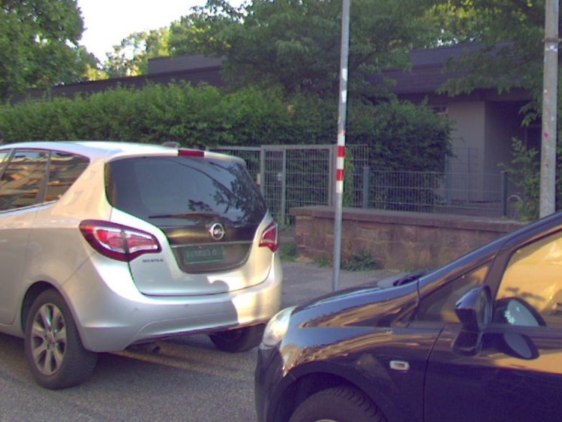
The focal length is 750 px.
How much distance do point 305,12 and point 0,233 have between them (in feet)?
37.0

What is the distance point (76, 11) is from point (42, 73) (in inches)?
200

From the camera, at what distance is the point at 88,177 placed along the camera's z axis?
5.03 metres

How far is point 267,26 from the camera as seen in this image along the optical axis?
17.6 m

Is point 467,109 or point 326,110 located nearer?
point 326,110

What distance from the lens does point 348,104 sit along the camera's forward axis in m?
16.7

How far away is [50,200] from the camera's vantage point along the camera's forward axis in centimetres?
522

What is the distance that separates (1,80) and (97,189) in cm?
1905

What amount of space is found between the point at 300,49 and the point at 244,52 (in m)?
1.75

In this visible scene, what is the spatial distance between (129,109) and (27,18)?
1478 cm

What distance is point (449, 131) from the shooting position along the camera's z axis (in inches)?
676

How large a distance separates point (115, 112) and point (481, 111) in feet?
33.1

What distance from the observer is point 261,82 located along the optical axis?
16.8 metres

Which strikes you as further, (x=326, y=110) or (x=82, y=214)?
(x=326, y=110)

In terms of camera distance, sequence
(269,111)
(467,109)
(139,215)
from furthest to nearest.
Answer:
(467,109) > (269,111) > (139,215)

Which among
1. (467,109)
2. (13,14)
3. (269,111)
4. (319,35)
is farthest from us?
(13,14)

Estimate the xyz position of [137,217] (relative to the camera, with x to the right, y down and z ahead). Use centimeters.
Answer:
(-91, 3, 500)

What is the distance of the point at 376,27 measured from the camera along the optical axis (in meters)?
14.9

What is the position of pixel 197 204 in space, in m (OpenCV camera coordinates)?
(-0.54, -0.05, 5.08)

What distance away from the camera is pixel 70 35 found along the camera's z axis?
92.9ft

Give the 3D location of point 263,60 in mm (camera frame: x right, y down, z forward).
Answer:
(-351, -3080, 15663)

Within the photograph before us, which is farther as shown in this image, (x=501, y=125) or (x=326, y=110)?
(x=501, y=125)

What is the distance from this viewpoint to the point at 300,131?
45.8ft
